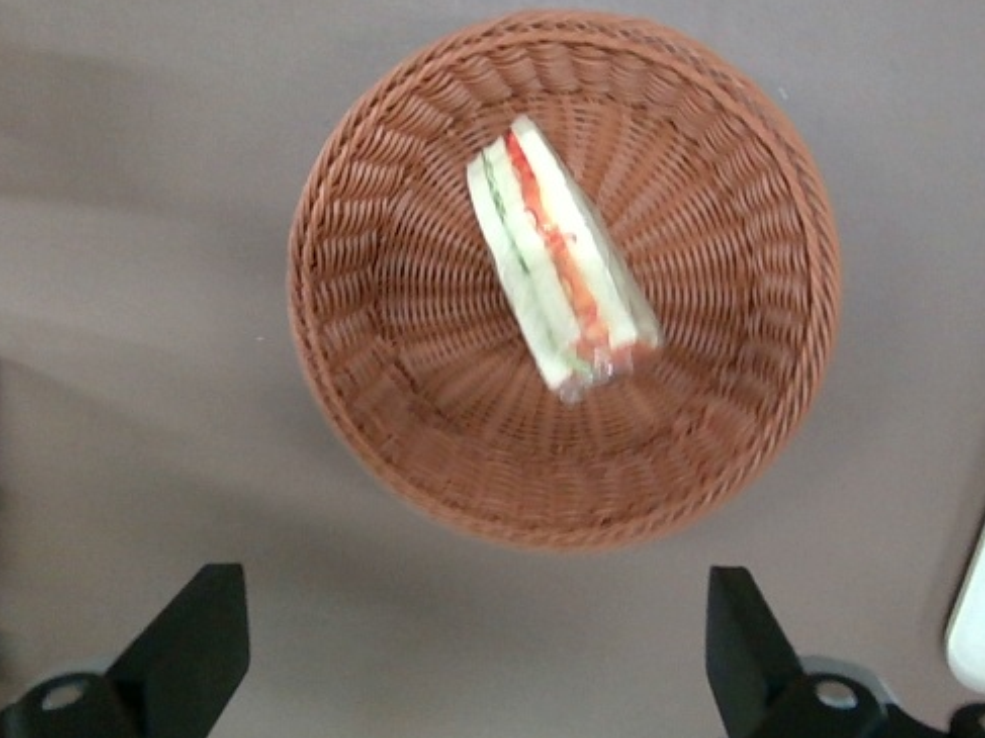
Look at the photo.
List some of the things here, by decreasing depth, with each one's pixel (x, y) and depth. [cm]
1. brown wicker basket: [407, 340], 47.0 cm
2. wrapped sandwich: [583, 318], 34.8 cm

